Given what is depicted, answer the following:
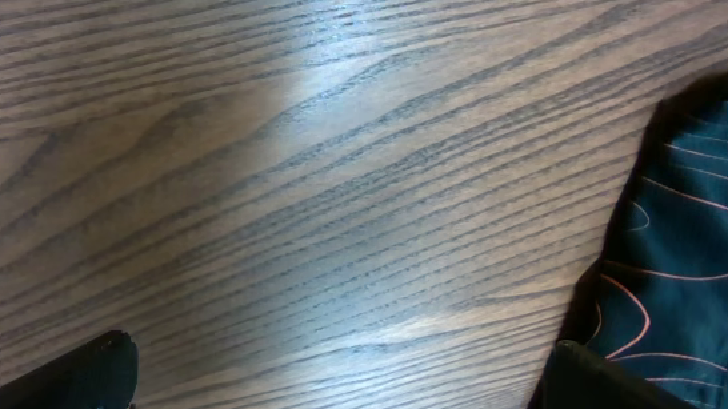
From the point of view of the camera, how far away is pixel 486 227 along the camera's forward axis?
202mm

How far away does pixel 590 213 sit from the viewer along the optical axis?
8.36 inches

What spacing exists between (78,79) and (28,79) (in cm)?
1.6

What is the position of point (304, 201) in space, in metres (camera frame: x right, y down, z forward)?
(-0.025, -0.001, 0.180)

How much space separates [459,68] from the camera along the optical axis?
178 millimetres

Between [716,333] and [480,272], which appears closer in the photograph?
[480,272]

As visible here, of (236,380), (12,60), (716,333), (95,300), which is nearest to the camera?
(12,60)

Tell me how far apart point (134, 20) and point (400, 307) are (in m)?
0.16

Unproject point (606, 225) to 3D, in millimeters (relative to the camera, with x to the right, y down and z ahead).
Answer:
(118, 10, 216)

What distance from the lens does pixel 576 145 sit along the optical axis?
200mm

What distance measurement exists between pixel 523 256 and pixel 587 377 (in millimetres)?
134

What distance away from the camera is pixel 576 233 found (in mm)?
214

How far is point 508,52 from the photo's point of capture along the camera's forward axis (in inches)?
7.10

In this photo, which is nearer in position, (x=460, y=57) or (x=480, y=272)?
(x=460, y=57)

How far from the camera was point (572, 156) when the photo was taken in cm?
20.1

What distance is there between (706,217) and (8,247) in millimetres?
311

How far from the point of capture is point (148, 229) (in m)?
0.17

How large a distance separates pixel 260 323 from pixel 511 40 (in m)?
0.16

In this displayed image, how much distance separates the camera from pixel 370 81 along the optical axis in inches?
6.76

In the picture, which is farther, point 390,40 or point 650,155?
point 650,155

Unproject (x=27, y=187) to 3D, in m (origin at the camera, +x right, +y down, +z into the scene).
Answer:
(-0.126, -0.007, 0.155)

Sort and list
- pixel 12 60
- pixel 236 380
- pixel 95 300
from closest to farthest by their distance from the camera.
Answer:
1. pixel 12 60
2. pixel 95 300
3. pixel 236 380
